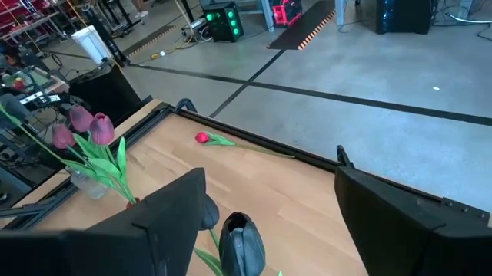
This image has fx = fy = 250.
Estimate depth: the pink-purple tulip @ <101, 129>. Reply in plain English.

In camera coordinates, the pink-purple tulip @ <101, 129> has a depth of 35.9 cm.

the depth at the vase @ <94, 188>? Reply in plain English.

The vase @ <94, 188> appears at a camera distance of 73.8 cm.

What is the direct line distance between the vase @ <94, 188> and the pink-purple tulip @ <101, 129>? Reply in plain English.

distance from the vase @ <94, 188> to the pink-purple tulip @ <101, 129> is roughly 48.0 cm

